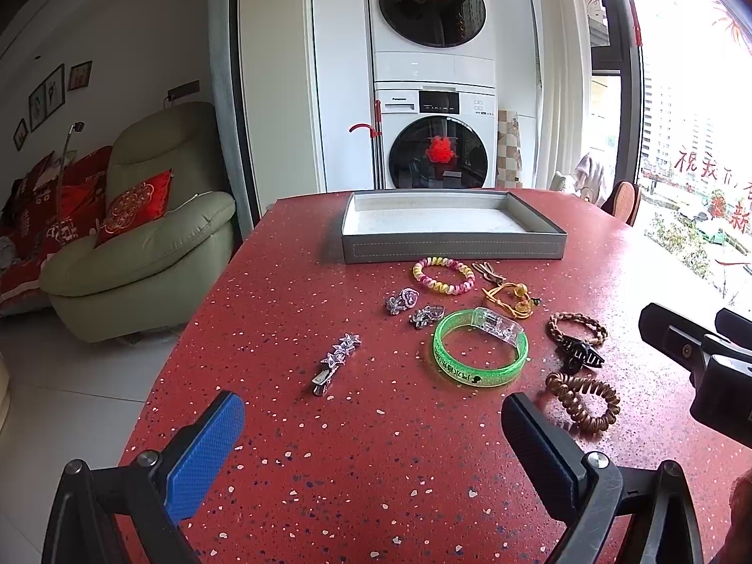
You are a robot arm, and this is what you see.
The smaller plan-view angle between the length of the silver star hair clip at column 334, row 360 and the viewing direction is 29°.
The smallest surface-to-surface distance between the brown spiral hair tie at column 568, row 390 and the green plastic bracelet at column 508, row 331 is 21 mm.
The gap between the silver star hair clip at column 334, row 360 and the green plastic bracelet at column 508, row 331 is 59 mm.
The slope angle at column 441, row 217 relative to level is 1°.
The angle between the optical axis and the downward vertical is 59°.
